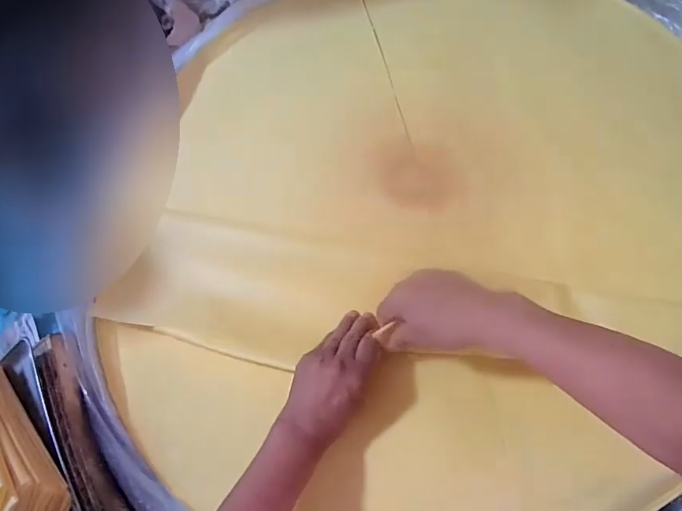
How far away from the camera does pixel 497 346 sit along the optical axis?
1.116 feet

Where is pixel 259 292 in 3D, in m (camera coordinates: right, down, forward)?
(-0.088, 0.038, 0.520)

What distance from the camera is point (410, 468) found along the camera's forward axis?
1.384 ft

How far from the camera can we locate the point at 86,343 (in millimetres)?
520

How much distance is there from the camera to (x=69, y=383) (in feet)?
1.548

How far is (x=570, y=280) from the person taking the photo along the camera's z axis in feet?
1.477

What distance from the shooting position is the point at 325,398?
40.1cm

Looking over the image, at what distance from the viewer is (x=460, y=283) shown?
1.261 feet

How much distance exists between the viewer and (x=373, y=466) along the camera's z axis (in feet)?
1.404

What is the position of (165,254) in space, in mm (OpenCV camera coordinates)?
(-216, -5, 567)

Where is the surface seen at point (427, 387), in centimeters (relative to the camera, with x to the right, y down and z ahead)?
(8.2, 12.8, 45.0)

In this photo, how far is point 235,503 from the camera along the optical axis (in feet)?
1.163
